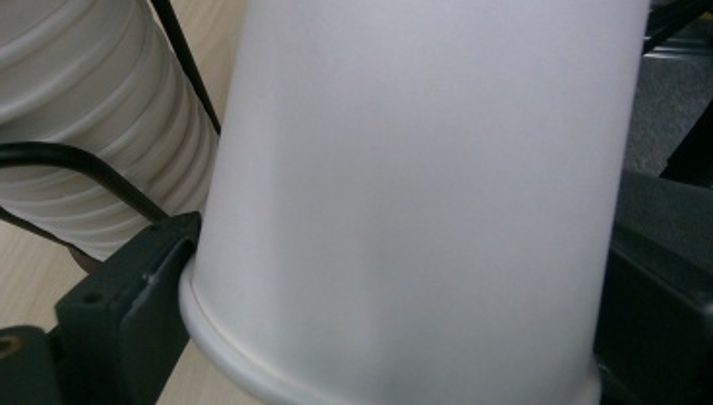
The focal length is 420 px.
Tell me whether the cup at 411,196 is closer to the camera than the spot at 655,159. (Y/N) Y.
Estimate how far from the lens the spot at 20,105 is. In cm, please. Around 10.3 centimetres.
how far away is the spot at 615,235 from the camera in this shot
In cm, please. Roughly 7.4 centimetres.
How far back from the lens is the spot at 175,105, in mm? Its depth is about 155 millimetres.
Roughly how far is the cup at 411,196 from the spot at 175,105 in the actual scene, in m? They're about 0.131 metres apart.
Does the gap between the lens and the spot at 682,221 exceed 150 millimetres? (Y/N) Y.
